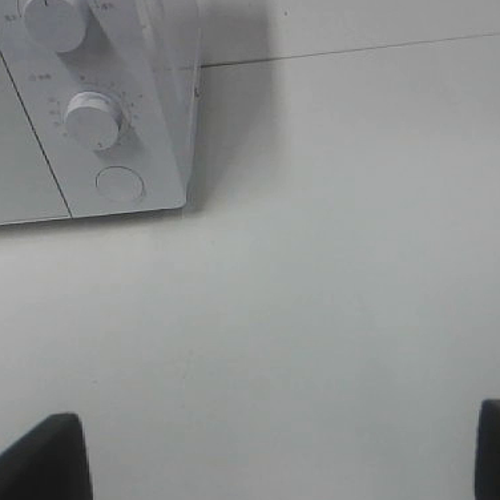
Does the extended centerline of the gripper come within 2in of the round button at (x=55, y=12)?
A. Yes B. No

B. No

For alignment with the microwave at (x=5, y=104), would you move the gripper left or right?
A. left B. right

A. left

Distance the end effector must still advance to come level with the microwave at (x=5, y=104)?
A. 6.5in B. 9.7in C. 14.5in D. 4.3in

C. 14.5in

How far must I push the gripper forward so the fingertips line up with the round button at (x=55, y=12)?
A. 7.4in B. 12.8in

B. 12.8in

